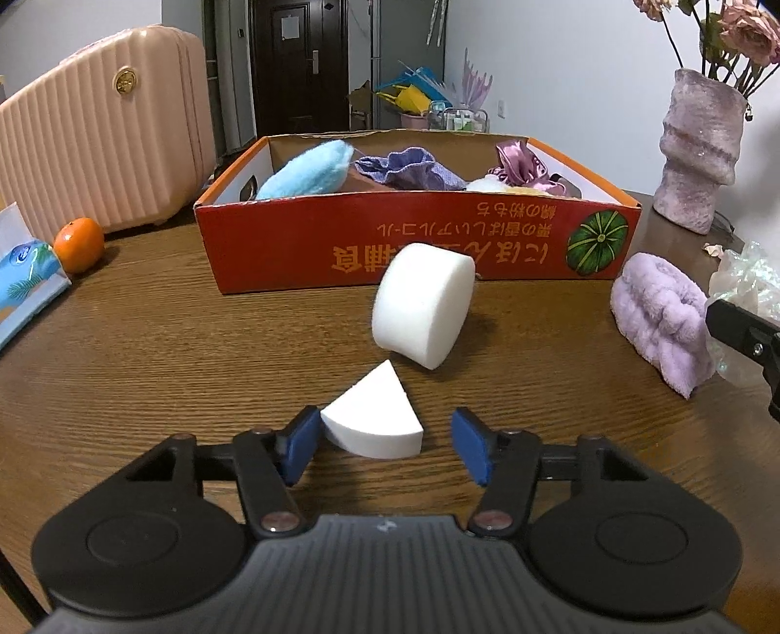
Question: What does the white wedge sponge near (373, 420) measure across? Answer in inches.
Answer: About 1.5 inches across.

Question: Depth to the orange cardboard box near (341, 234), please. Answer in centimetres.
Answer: It's about 22.8 centimetres away.

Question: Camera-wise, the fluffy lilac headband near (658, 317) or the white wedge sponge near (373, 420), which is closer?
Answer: Going with the white wedge sponge.

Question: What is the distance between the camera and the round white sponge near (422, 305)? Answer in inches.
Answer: About 6.4 inches from the camera.

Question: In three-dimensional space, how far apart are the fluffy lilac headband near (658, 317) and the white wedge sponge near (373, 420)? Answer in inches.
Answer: 7.1 inches or so.

